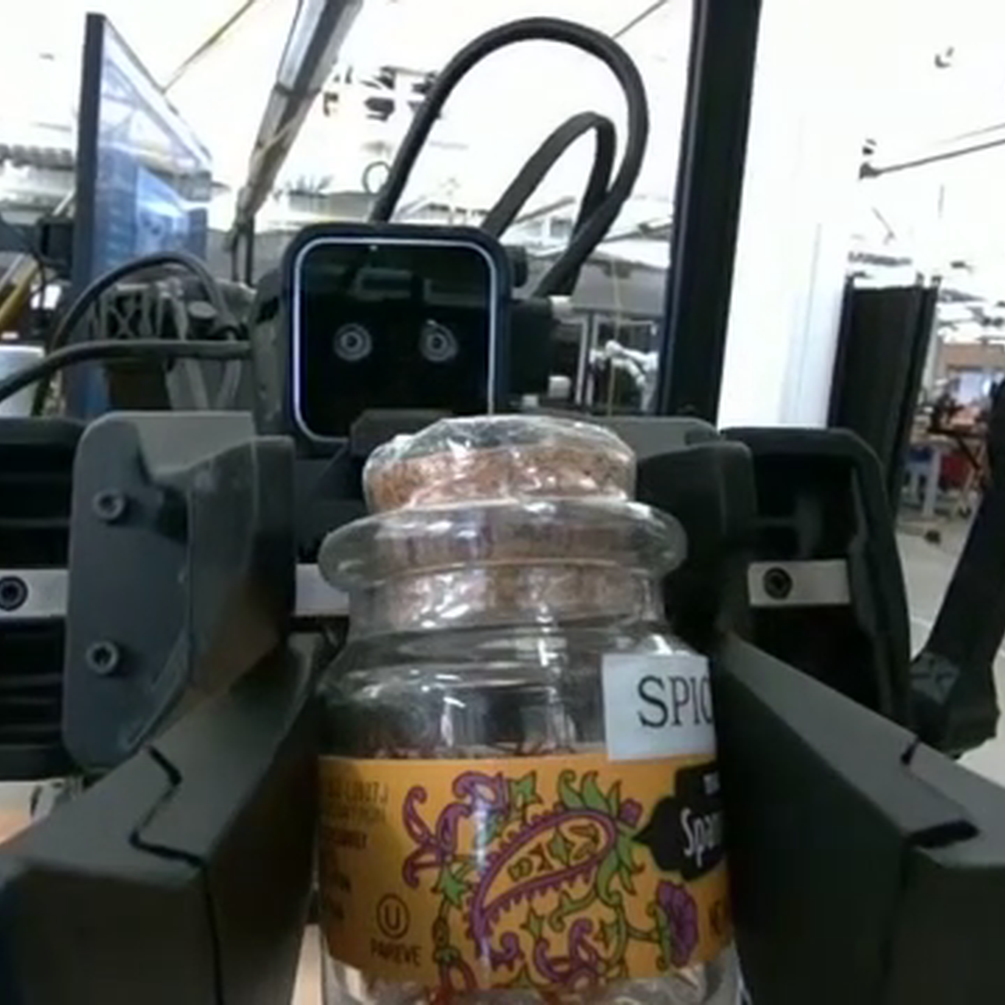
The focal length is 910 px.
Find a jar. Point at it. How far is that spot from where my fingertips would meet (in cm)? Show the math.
Where the fingertips would meet: pixel (499, 668), depth ≈ 11.0 cm
Jar: pixel (523, 880), depth ≈ 7.5 cm
Ahead = object depth − fingertip depth = 7.5 − 11.0 = -3.5 cm
Right of the fingertips ≈ -0.1 cm
Down from the fingertips ≈ 1.2 cm
Straight-line distance = √(ahead² + right² + down²) = √((-3.5)² + (-0.1)² + 1.2²) = 3.7 cm
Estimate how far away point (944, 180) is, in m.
4.616
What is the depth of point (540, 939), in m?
0.074
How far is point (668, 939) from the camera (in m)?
0.076
